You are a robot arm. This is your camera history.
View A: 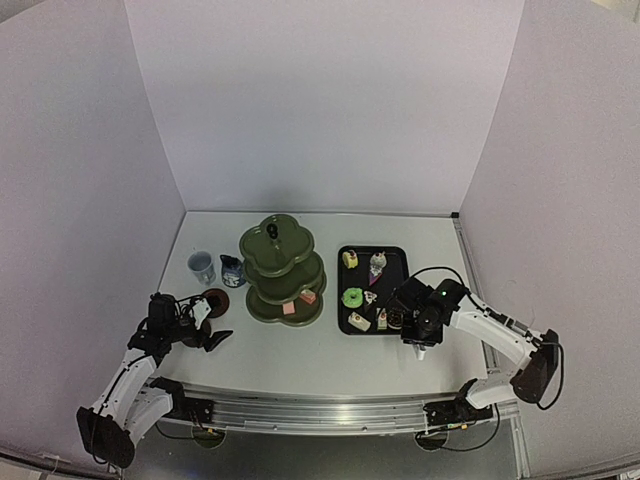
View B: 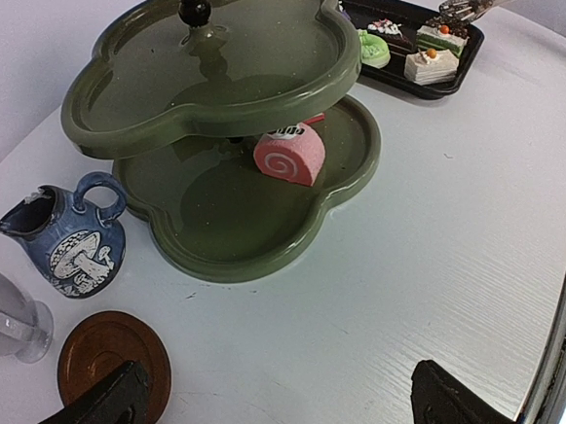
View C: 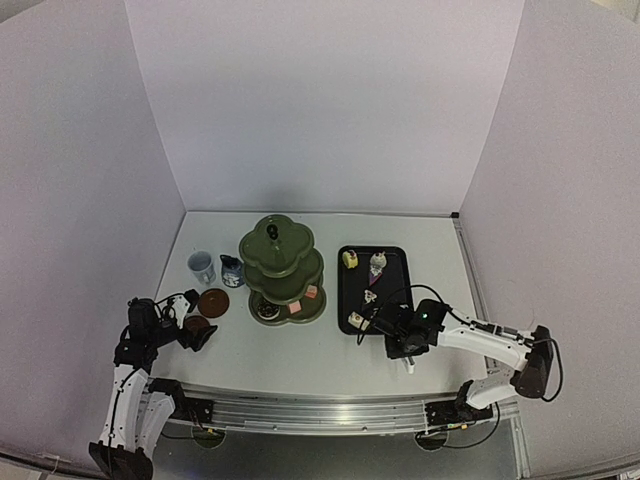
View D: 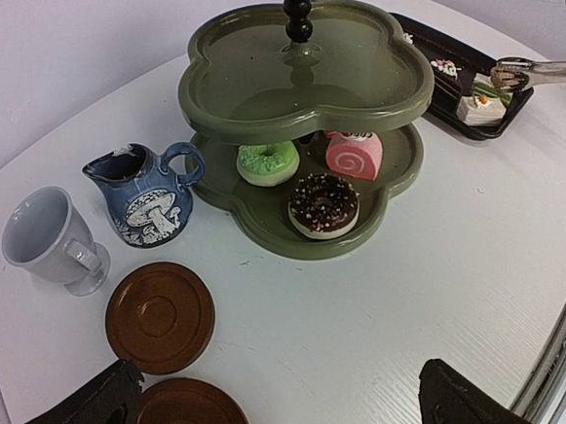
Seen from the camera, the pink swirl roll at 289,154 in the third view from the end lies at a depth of 27.8 cm.
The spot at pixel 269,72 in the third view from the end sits 19.5 cm from the camera.
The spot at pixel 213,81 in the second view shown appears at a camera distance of 19.9 cm.
